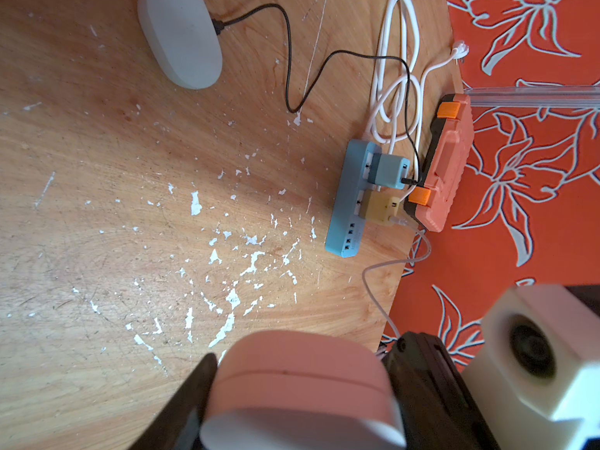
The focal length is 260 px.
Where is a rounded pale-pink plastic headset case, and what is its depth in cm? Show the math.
Pixel: (299, 392)
Edges: (209, 394), (393, 394)
Apparent size = 393 - 209 = 184 px
Actual size ≈ 5.0 cm
Distance from the camera = focal length × actual size / apparent size = 260 × 5.0 / 184 = 7.1 cm
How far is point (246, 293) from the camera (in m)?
0.296
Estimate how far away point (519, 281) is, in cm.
63.1
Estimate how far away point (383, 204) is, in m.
0.353
